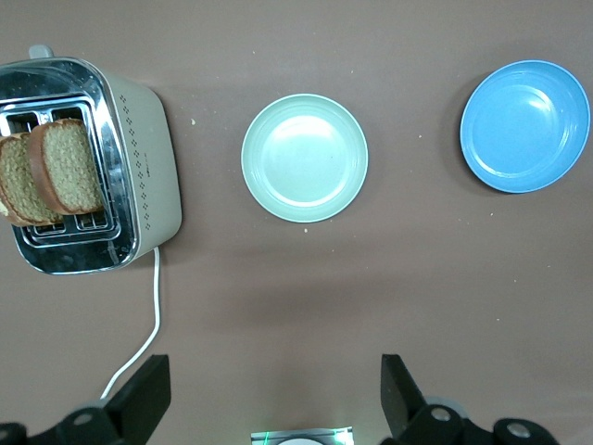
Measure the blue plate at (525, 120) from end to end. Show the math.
Actual size ≈ 19.2 cm
Edges: (482, 82), (568, 169)
Apparent size = sqrt((568 - 482)^2 + (169 - 82)^2) = 122 px
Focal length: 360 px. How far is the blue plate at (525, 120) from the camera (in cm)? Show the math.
Depth = focal length * actual size / apparent size = 360 * 19.2 / 122 = 56.7 cm
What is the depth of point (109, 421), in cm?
10.3
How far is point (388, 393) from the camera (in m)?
0.137
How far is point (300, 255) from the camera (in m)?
0.617
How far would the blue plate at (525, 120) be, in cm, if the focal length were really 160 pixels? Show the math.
Depth = focal length * actual size / apparent size = 160 * 19.2 / 122 = 25.2 cm
